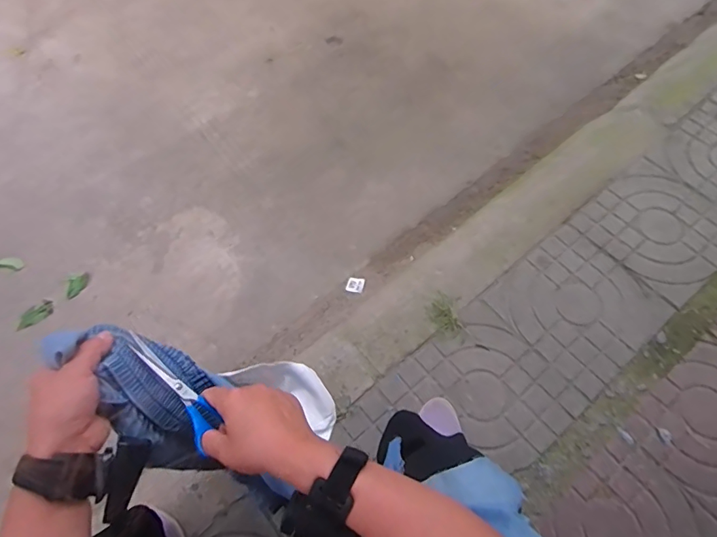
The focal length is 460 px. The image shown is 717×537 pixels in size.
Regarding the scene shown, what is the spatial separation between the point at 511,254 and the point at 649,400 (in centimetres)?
38.9

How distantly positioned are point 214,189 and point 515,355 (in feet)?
2.775

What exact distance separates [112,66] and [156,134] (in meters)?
0.346

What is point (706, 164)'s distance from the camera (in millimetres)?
1109

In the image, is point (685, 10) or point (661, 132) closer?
point (661, 132)

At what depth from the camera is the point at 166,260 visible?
1.140 m

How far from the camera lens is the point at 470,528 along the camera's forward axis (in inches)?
13.88

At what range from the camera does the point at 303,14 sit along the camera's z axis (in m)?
1.575

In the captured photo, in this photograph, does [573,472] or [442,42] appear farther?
[442,42]

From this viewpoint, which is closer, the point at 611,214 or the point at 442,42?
the point at 611,214

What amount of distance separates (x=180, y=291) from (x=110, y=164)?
0.473 meters

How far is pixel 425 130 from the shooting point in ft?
4.174

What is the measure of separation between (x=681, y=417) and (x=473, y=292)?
447 millimetres

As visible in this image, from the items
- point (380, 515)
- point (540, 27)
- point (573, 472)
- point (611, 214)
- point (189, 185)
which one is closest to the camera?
point (380, 515)

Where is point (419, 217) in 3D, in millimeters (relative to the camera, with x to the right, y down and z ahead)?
(154, -128, 1149)

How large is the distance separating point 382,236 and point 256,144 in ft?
1.529

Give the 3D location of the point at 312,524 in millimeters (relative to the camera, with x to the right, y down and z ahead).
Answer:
(-40, 222, 395)

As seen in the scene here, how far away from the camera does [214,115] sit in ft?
4.458

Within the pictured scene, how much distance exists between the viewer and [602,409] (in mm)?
880

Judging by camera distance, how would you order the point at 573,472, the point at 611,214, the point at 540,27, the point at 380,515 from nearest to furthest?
the point at 380,515 → the point at 573,472 → the point at 611,214 → the point at 540,27

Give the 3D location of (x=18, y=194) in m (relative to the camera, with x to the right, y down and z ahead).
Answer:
(-0.952, -0.208, 1.277)

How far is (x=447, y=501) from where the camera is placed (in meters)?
0.366

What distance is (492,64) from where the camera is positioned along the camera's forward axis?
1392mm
